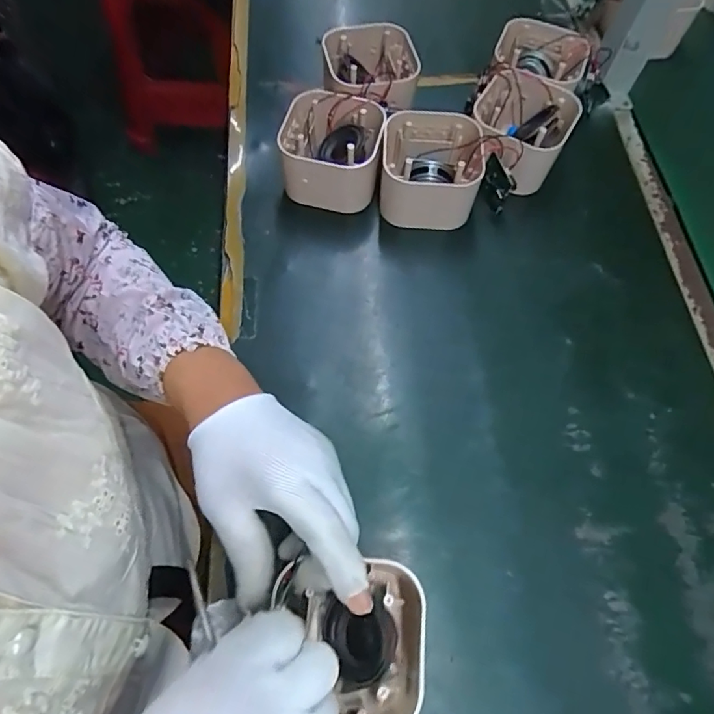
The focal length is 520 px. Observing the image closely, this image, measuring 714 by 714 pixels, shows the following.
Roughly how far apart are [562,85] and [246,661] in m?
0.53

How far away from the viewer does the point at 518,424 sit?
410mm

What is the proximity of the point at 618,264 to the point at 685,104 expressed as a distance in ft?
1.04

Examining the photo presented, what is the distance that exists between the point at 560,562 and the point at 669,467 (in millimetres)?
118

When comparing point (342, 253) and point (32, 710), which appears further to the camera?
point (342, 253)

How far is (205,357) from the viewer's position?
0.37m

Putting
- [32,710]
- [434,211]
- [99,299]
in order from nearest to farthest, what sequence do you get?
1. [32,710]
2. [99,299]
3. [434,211]

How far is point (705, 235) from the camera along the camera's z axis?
0.70 m

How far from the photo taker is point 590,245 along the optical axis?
0.48 m

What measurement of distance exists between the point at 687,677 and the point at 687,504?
0.376ft

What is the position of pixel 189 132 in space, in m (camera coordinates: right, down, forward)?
(-0.473, -0.633, 1.464)

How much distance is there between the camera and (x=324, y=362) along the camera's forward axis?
1.404ft

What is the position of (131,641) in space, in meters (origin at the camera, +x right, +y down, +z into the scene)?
(-0.122, 0.154, 0.281)

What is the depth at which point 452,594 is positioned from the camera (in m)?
0.36

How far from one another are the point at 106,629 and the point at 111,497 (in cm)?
6.4

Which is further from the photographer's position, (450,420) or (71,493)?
(450,420)

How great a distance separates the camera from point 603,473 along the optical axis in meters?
0.40

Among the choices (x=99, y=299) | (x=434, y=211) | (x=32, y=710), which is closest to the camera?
(x=32, y=710)

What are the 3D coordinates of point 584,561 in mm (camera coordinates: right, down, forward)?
(161, 145, 367)

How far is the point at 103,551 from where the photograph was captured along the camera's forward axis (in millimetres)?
262

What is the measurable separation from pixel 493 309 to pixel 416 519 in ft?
0.63

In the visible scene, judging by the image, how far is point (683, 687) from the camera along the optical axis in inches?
13.20
